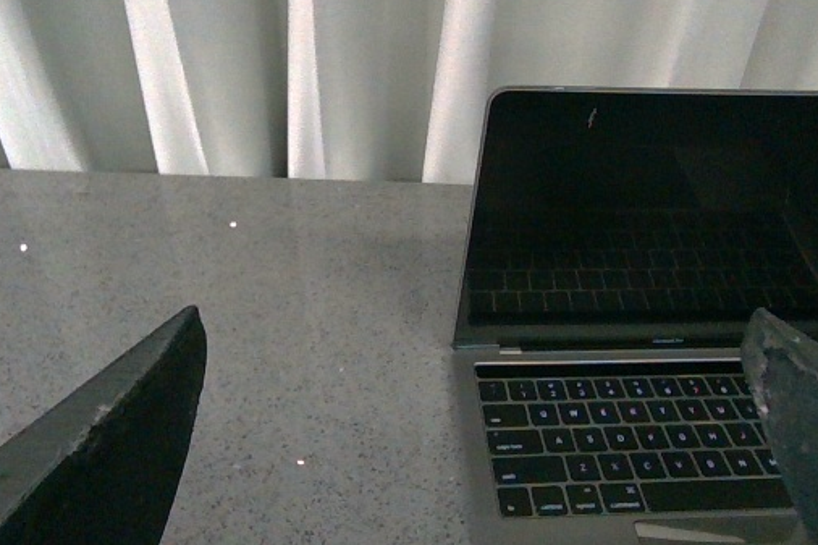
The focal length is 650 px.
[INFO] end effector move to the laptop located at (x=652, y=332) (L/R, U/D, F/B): 15.6 cm to the right, then 22.7 cm down, then 25.2 cm forward
